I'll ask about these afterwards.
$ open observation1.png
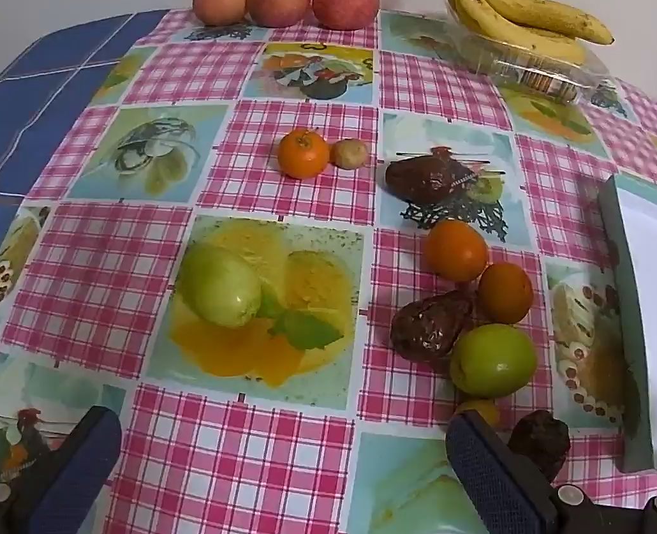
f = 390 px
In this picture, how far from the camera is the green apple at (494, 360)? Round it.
7 inches
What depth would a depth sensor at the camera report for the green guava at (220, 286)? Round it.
8 inches
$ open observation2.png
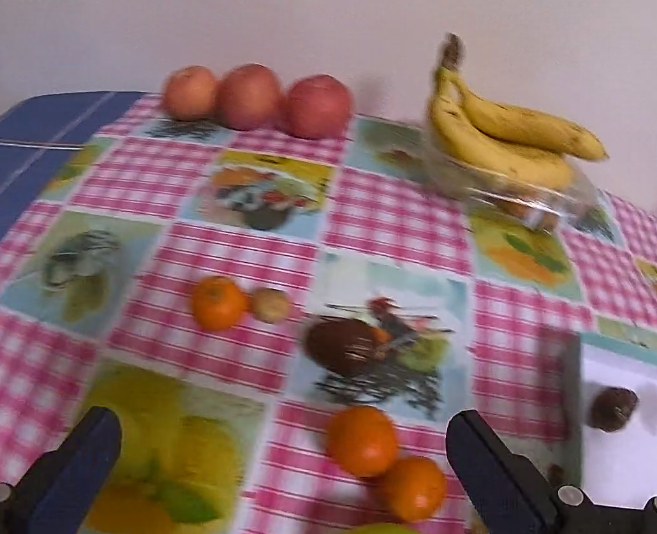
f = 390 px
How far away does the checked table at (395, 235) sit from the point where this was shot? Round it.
13 inches
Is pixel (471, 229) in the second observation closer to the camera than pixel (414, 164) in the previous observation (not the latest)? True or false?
False
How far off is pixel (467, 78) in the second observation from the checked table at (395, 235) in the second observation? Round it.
10 inches
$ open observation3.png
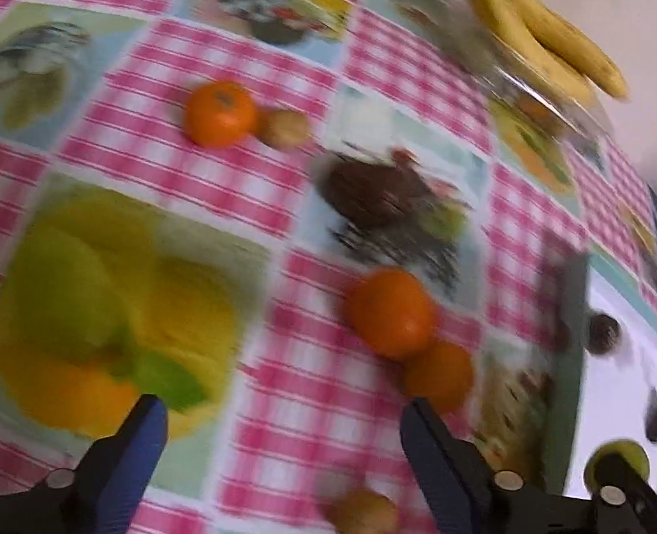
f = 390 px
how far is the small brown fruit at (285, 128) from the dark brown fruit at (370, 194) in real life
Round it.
2 inches
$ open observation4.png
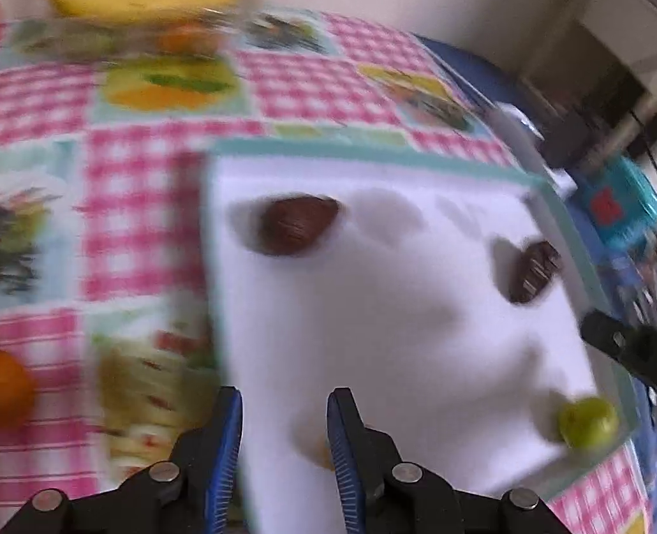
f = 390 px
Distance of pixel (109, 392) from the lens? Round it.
6 inches
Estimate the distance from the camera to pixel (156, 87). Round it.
10 inches
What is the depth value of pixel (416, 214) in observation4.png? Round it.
11 inches
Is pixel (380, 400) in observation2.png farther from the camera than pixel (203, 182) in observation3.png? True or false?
True
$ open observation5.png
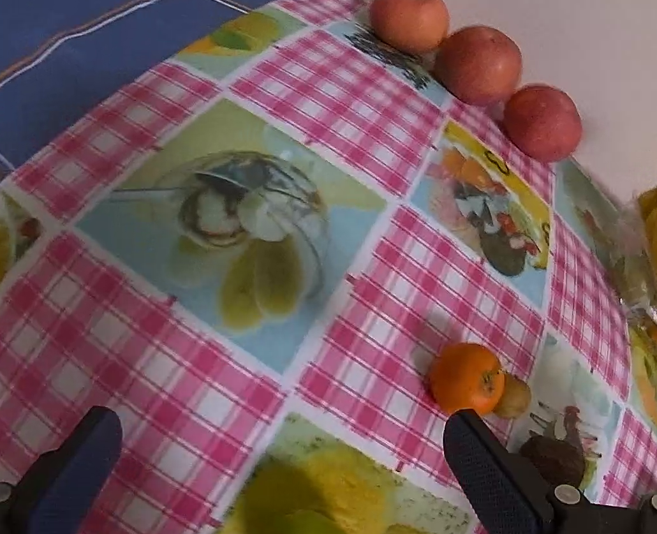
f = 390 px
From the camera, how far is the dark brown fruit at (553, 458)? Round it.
7 inches
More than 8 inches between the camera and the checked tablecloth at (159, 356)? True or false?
False
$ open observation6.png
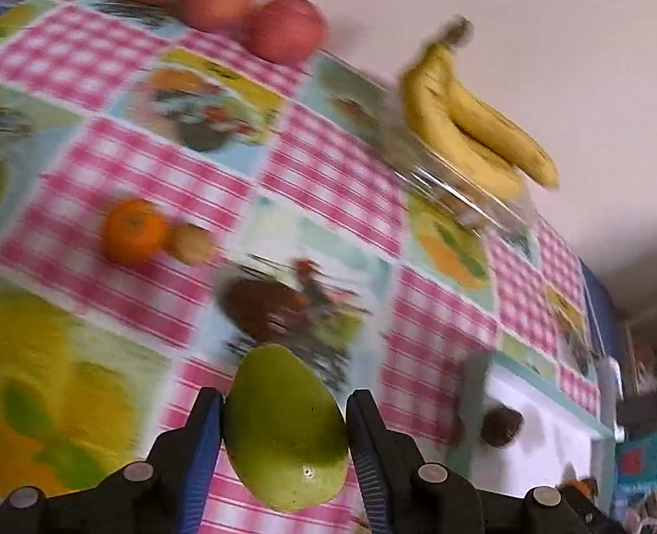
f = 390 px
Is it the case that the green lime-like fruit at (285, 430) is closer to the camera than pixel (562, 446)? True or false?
True
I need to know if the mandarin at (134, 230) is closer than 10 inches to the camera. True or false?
True
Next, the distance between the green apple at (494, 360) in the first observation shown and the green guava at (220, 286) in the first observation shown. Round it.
6 inches
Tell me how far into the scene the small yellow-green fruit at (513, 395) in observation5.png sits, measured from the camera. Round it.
7 inches
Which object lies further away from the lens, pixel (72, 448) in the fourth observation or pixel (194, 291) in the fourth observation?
Pixel (194, 291) in the fourth observation
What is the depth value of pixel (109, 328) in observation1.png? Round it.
8 inches
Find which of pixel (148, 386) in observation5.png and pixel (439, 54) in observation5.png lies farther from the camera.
Pixel (439, 54) in observation5.png
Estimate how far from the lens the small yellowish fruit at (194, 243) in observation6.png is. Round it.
8 inches
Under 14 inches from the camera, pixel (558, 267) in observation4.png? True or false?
True
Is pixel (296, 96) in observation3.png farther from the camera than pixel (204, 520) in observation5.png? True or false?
True
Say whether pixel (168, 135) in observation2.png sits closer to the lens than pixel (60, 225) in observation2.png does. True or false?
False
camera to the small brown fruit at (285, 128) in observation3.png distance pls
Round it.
7 inches
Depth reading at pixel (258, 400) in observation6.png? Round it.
4 inches
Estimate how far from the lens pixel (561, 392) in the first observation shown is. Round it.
8 inches
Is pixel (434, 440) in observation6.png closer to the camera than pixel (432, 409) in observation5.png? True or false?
False
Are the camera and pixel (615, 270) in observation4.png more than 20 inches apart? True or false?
False
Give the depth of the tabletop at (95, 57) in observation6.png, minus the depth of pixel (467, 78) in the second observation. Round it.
-7 inches
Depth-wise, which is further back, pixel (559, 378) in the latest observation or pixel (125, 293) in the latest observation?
Pixel (559, 378) in the latest observation
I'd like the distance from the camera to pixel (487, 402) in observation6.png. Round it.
12 inches
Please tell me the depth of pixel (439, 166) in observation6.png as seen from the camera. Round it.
13 inches
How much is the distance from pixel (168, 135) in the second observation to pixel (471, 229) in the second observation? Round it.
13 inches
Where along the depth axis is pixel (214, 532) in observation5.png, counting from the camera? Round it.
5 inches
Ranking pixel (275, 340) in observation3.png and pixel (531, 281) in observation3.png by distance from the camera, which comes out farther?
Pixel (531, 281) in observation3.png
